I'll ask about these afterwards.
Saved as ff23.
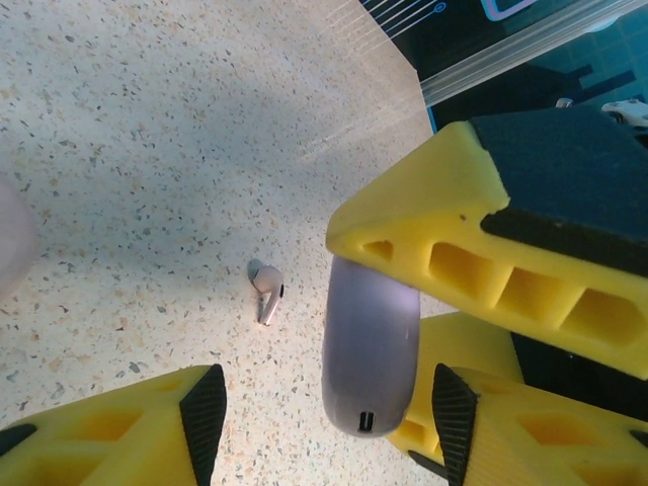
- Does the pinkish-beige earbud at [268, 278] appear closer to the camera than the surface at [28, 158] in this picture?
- no
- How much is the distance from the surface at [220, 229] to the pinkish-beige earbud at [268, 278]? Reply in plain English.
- 0.038 m or so.
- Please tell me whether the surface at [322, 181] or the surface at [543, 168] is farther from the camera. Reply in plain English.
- It's the surface at [322, 181].
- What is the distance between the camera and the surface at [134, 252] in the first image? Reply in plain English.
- Around 0.167 m.
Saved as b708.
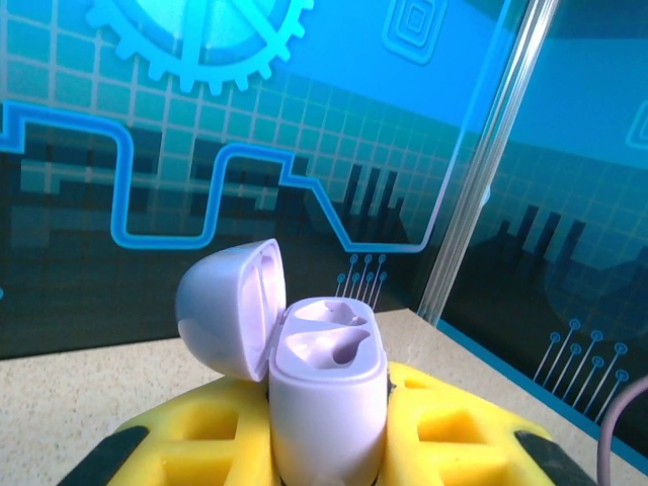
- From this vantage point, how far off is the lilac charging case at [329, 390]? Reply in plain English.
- I'd say 0.058 m.
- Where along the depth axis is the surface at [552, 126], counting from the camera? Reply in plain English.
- 0.723 m from the camera.
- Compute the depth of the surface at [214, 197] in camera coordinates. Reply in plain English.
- 0.538 m.
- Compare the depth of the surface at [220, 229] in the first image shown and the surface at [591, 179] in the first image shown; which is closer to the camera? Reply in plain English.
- I'd say the surface at [591, 179] in the first image shown.
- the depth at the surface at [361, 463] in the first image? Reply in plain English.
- The depth is 0.256 m.
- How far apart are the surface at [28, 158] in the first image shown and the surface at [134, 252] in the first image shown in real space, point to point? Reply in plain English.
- Best guess: 0.051 m.
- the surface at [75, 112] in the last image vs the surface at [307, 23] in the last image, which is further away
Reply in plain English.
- The surface at [307, 23] in the last image is more distant.
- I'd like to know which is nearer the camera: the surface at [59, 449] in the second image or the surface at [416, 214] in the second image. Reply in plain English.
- I'd say the surface at [59, 449] in the second image.
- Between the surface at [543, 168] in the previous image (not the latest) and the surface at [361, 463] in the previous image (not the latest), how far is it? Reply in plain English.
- Roughly 0.245 m.
